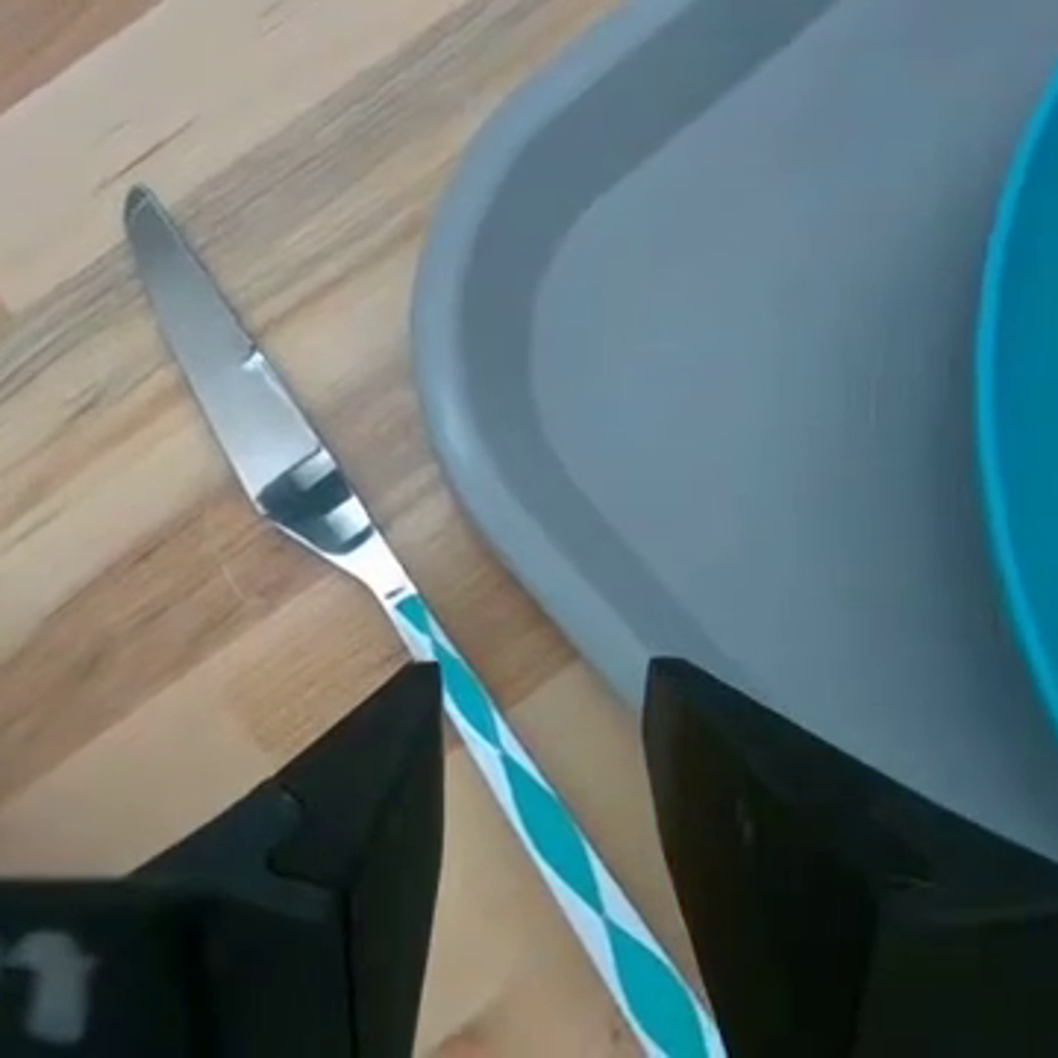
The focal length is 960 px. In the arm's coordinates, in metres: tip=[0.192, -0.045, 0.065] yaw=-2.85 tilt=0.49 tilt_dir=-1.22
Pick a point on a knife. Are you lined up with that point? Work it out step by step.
Knife: pixel (257, 412)
Going straight down, the gripper lands at: (532, 691)
Offset right in the picture ≈ -0.057 m
Offset up in the picture ≈ 0.059 m
Picture right, in the arm's axes = (cos(yaw), sin(yaw)) = (cos(-2.85), sin(-2.85)) = (-0.958, -0.287)
Picture up, in the arm's axes = (-sin(yaw), cos(yaw)) = (0.287, -0.958)
Move = offset right × picture right + offset up × picture up = -0.057 × (-0.958, -0.287) + 0.059 × (0.287, -0.958) = (0.072, -0.040) m
Goal = tip + move = (0.192, -0.045) + (0.072, -0.040) = (0.264, -0.085) m
Distance to move = √(0.072² + (-0.040)²) = 0.082 m
Lined up (within 0.02 m)? 0.082 ≥ 0.02, so no
